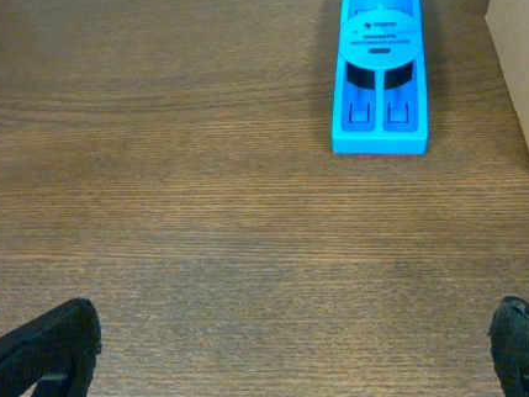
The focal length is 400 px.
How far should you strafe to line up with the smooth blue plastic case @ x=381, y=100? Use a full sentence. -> With respect to the gripper tips, the lateral displacement of the smooth blue plastic case is 1.9 inches right.
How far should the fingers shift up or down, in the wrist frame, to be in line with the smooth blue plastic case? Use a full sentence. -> According to the wrist camera, the smooth blue plastic case sits relative to the claw's center line at 0.4 inches up.
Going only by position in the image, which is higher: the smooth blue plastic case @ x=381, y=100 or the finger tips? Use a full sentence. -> The smooth blue plastic case @ x=381, y=100 is higher in the image.
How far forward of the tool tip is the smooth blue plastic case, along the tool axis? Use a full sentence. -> In the pointing direction, the distance still to close between the jaws and the smooth blue plastic case is 6.0 inches.
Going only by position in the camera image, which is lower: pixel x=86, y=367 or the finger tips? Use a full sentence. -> In the camera image, pixel x=86, y=367 appears lower than the finger tips.
